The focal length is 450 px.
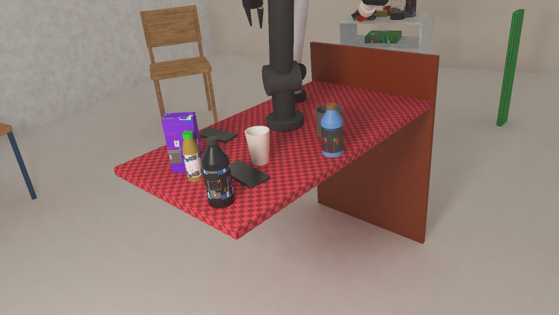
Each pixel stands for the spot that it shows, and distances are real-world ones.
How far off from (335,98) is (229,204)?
836mm

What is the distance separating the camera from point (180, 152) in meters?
1.32

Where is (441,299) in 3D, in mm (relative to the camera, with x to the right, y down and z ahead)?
(614, 538, 1701)

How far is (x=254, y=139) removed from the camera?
51.06 inches

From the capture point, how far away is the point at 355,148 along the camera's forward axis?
1.40 m

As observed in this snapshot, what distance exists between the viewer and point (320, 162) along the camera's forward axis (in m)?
1.33

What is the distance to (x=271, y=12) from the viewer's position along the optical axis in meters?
1.37

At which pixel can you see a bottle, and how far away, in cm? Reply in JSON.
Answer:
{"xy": [332, 132], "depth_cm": 131.8}

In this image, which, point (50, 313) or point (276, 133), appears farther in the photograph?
point (50, 313)

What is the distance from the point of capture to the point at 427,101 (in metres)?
1.71

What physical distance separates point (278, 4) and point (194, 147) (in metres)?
0.50

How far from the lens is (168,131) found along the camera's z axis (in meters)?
1.29

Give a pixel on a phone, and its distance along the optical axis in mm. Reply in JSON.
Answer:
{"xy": [247, 174], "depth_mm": 1284}

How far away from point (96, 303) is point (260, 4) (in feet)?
4.46

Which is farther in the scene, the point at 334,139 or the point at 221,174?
the point at 334,139

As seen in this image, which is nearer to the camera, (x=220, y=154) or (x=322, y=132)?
(x=220, y=154)

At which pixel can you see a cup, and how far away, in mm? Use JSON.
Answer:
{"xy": [258, 144], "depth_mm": 1307}

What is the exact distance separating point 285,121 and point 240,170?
1.043 feet

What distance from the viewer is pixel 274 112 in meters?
1.58

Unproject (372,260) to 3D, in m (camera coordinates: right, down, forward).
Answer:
(0.398, 0.444, 1.929)
